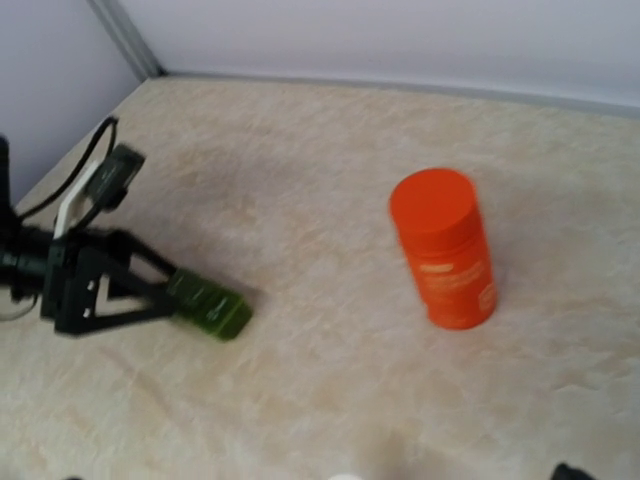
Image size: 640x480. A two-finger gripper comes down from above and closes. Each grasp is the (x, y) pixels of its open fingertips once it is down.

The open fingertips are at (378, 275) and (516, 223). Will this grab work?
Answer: Yes

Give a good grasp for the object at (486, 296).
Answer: [[384, 248], [498, 218]]

